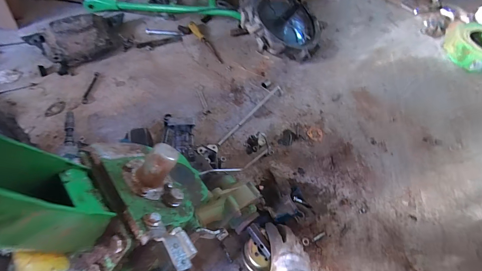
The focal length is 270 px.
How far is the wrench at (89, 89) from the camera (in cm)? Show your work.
Opposite edges: (97, 71), (83, 103)
True size across the line of sight ≈ 12.2 cm
Size in the image = sqrt((97 - 83)^2 + (103 - 71)^2) = 35 px
Distance = focal length * true size / size in the image = 270 * 12.2 / 35 = 94.1 cm
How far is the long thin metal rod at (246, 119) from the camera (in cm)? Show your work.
Opposite edges: (216, 143), (281, 89)
True size across the line of sight ≈ 27.6 cm
Size in the image = sqrt((281 - 216)^2 + (143 - 89)^2) = 85 px
Distance = focal length * true size / size in the image = 270 * 27.6 / 85 = 87.7 cm
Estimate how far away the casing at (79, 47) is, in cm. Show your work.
Opposite edges: (42, 53), (123, 16)
True size across the line of sight ≈ 34.4 cm
Size in the image = sqrt((123 - 42)^2 + (53 - 16)^2) = 89 px
Distance = focal length * true size / size in the image = 270 * 34.4 / 89 = 104.4 cm
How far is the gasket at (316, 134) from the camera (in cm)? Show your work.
Opposite edges: (306, 133), (323, 133)
True size across the line of sight ≈ 5.3 cm
Size in the image = 323 - 306 = 17 px
Distance = focal length * true size / size in the image = 270 * 5.3 / 17 = 84.2 cm
